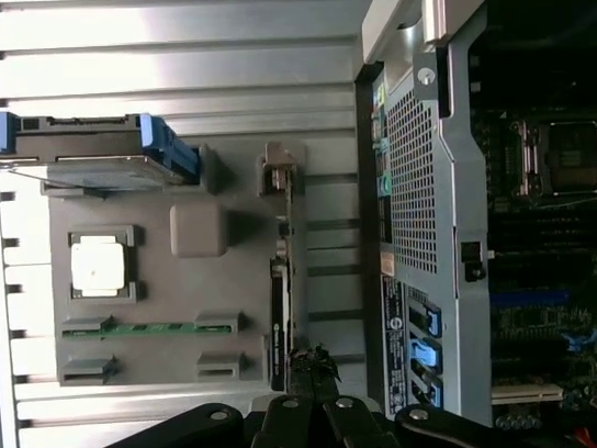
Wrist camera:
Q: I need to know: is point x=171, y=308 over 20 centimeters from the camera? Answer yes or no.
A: Yes.
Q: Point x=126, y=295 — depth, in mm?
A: 350 millimeters.
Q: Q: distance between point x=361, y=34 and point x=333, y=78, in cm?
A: 5.1 centimeters.
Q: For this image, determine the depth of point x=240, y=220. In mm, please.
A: 370 millimeters.
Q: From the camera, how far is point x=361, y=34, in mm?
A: 335 millimeters.
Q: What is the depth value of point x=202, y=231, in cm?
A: 22.9 centimeters.
